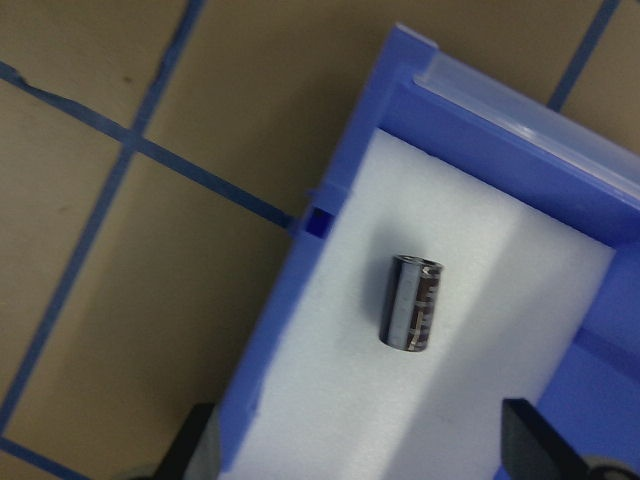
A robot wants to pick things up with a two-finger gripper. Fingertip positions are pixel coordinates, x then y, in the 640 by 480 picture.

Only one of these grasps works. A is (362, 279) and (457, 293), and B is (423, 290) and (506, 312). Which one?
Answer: A

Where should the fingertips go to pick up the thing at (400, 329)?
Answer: [[367, 293], [447, 306]]

